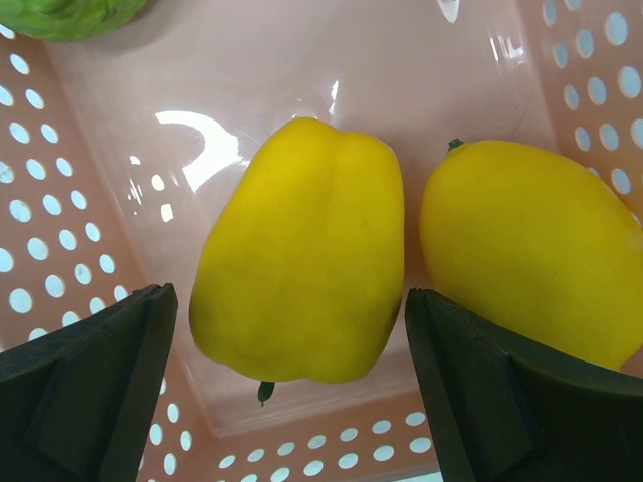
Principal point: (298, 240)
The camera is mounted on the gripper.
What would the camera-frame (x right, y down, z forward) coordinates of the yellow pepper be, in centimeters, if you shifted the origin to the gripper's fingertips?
(0.4, -0.7, -2.0)

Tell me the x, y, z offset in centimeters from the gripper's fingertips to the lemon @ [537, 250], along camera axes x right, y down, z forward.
(6.9, -1.5, -3.0)

